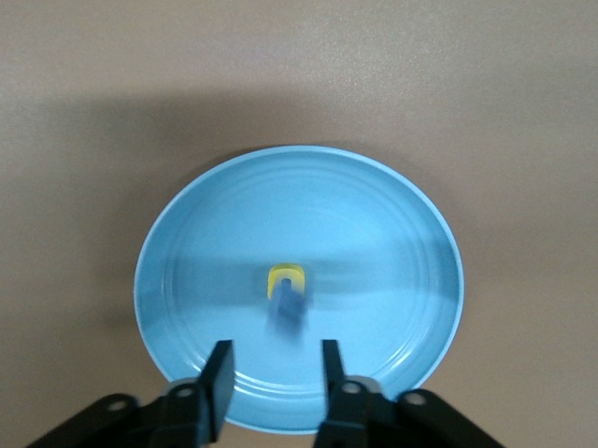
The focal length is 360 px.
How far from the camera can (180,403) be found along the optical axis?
10.9cm

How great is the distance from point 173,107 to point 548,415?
1.166 ft

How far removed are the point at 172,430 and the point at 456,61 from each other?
0.21 m

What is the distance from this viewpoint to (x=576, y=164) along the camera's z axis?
8.64 inches

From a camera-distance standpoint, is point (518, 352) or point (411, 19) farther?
point (518, 352)

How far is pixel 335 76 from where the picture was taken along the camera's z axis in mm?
198

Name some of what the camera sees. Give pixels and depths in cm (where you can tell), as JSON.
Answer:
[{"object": "blurred blue letter", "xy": [290, 306]}, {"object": "blue plate", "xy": [177, 280], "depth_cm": 22.6}]

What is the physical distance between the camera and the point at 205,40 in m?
0.19

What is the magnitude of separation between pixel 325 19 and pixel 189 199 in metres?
0.12

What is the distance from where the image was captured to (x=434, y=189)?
8.71 inches

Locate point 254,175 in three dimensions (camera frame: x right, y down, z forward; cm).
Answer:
(-2.6, -2.8, 20.7)

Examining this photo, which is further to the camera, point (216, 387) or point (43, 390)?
point (43, 390)

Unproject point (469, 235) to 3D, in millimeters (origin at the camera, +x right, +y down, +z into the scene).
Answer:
(109, 7, 232)

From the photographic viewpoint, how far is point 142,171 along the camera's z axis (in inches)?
8.29

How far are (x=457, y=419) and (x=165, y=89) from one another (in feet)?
0.65

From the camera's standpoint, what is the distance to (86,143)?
20.4 cm

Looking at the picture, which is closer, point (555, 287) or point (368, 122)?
point (368, 122)

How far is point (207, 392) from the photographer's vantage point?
120 millimetres
